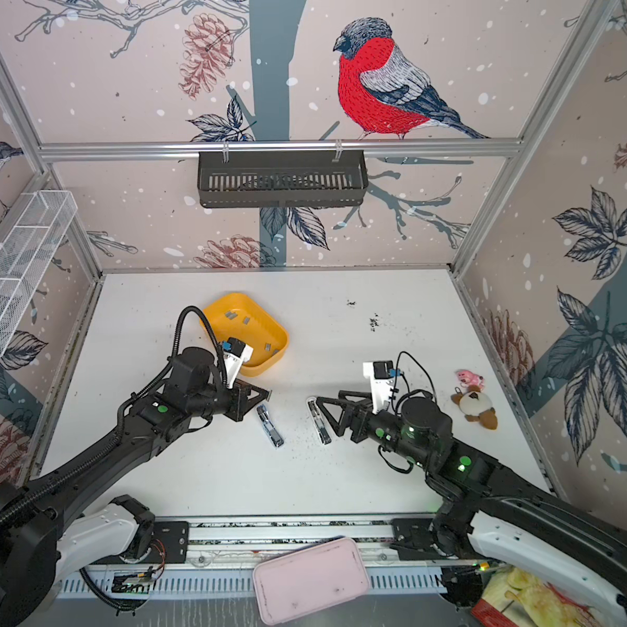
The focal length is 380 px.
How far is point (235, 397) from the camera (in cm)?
69.8
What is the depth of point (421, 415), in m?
0.575
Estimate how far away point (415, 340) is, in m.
1.054
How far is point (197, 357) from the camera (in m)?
0.646
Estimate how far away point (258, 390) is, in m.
0.767
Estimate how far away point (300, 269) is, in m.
1.272
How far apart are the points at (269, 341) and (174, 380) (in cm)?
45.8
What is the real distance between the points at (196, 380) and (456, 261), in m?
0.997
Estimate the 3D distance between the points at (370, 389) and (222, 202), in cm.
55.3
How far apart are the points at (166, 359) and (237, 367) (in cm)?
14.9
